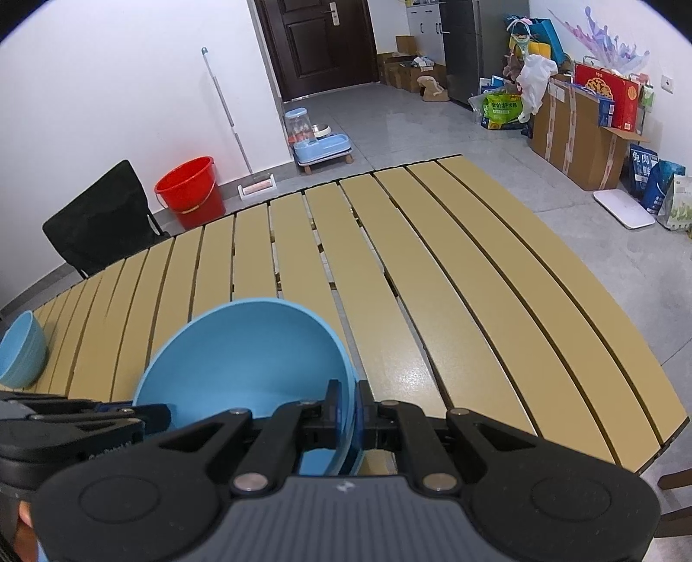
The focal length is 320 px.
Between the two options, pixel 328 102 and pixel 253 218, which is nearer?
pixel 253 218

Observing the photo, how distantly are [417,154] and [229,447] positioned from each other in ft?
5.832

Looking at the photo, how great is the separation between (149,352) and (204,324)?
213 millimetres

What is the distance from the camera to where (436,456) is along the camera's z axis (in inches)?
2.55

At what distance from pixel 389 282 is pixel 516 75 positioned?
2190mm

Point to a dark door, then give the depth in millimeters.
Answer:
[320,43], 2591 millimeters

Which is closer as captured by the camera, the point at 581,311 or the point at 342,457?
the point at 342,457

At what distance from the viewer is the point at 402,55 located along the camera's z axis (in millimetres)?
2669

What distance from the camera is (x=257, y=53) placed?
1050 millimetres

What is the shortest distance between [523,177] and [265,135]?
4.201 ft

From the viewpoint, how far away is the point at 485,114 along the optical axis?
5.447 ft

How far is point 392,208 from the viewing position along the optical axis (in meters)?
0.412

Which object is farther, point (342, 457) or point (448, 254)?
point (448, 254)

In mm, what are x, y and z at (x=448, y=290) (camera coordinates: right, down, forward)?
(98, -22, 308)

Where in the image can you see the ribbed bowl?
[21, 350]

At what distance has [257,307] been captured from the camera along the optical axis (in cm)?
18.4

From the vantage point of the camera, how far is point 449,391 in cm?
24.3

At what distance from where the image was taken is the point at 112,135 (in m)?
1.107

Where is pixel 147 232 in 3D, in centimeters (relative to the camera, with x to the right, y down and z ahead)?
(-64.7, -25.5, 85.7)
